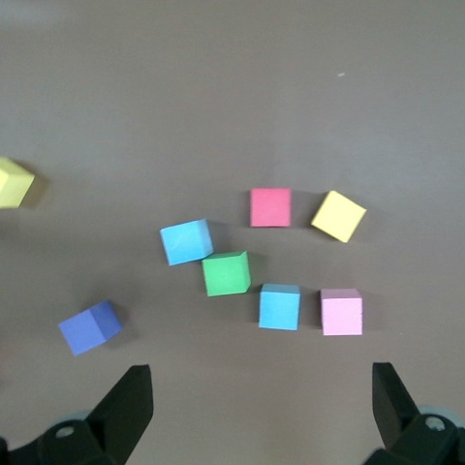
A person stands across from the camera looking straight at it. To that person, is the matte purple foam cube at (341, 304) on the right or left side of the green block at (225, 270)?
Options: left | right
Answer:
left
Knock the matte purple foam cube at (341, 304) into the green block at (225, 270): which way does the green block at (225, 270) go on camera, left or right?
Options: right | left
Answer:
left
